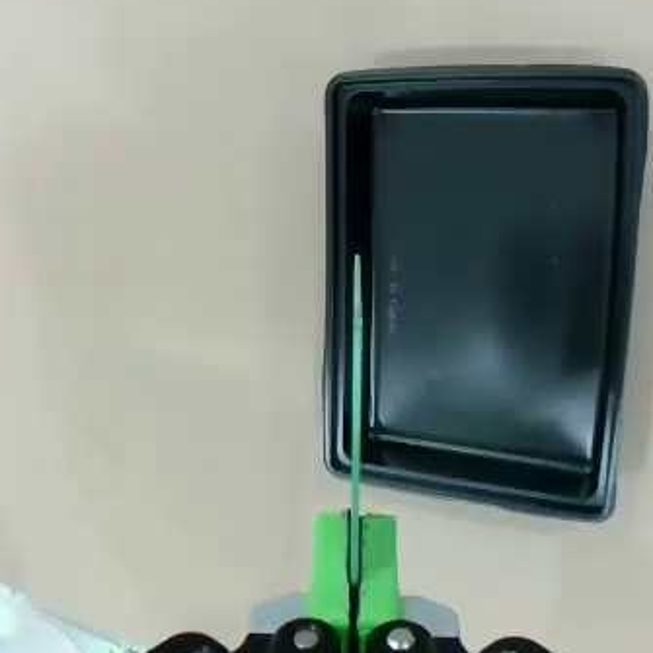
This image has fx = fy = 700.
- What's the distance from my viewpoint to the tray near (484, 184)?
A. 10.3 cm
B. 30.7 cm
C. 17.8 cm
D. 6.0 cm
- B
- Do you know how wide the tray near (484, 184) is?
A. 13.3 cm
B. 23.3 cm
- A
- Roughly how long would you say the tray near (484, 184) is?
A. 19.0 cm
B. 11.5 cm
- A
